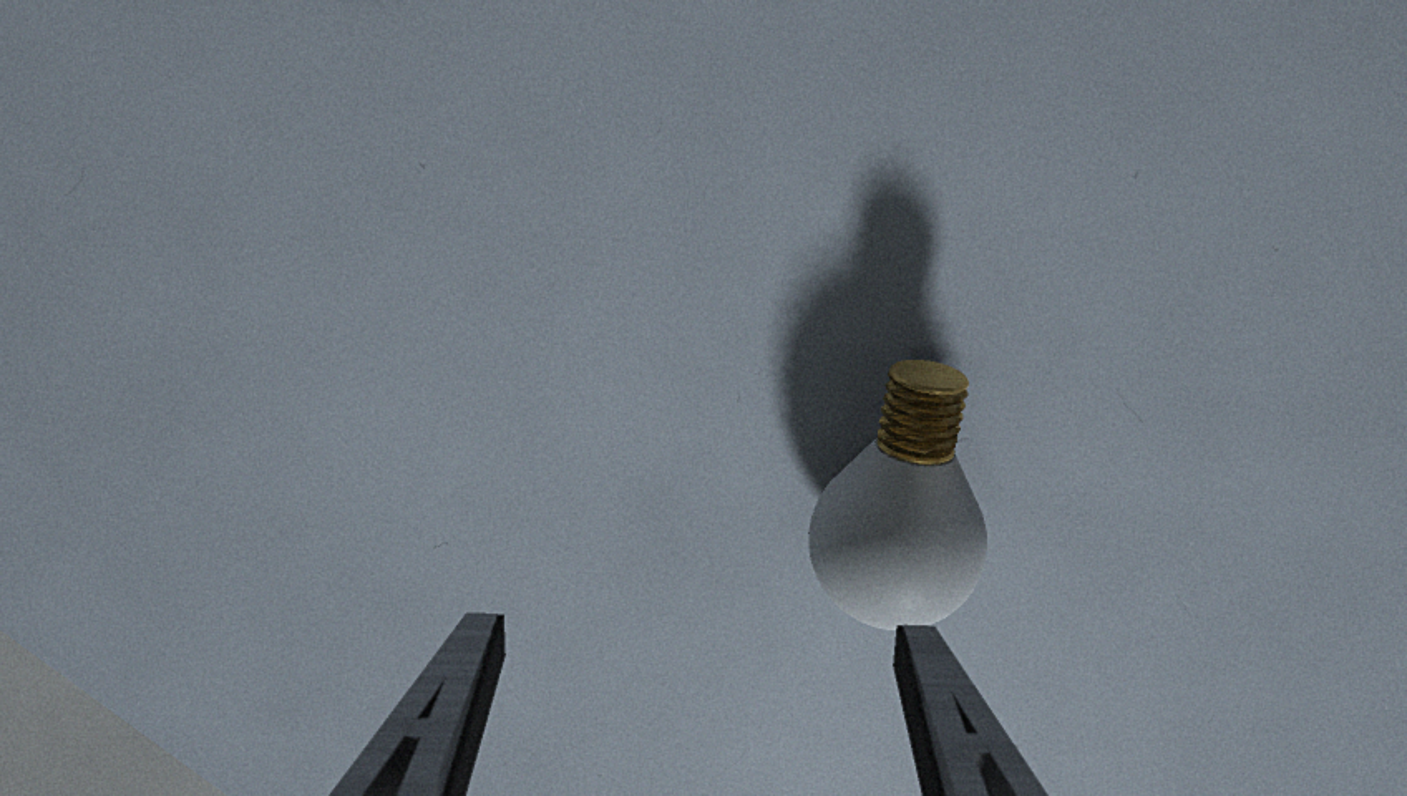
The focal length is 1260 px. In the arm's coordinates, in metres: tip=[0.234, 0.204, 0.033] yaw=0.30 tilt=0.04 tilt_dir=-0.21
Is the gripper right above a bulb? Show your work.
Bulb: pixel (903, 509)
Where the gripper would land: (691, 441)
Offset right in the image ≈ 0.035 m
Offset up in the image ≈ 0.001 m
Image right, in the arm's axes = (cos(yaw), sin(yaw)) = (cos(0.30), sin(0.30)) = (0.955, 0.296)
Image up, in the arm's axes = (-sin(yaw), cos(yaw)) = (-0.296, 0.955)
Move = offset right × image right + offset up × image up = 0.035 × (0.955, 0.296) + 0.001 × (-0.296, 0.955) = (0.033, 0.011) m
Target = tip + move = (0.234, 0.204) + (0.033, 0.011) = (0.267, 0.215) m
Length of the move = √(0.033² + 0.011²) = 0.035 m
Lined up (within 0.02 m)? 0.035 ≥ 0.02, so no
